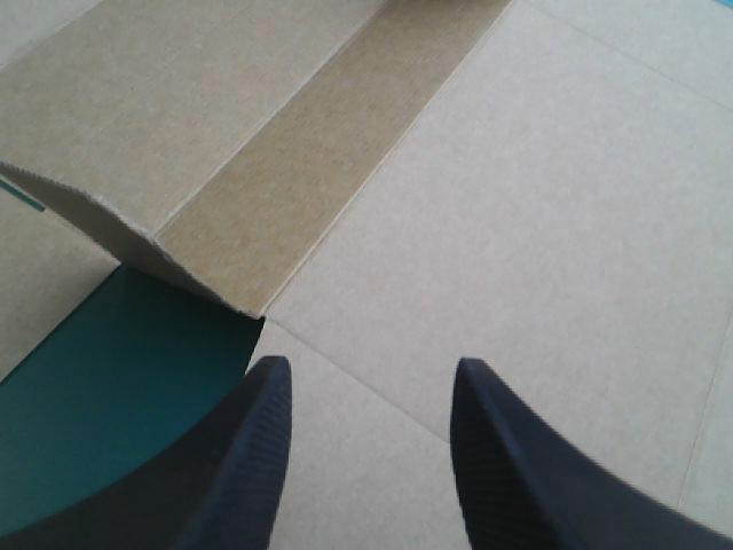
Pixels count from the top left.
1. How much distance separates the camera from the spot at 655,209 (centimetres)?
Around 31.0cm.
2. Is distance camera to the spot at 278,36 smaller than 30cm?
No
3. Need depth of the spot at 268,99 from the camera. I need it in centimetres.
About 36.0cm.
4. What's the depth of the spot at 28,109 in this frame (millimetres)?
I'd estimate 358mm.
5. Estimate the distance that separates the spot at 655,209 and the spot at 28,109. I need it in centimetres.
Close to 37.8cm.
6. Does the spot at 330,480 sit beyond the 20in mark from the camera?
No
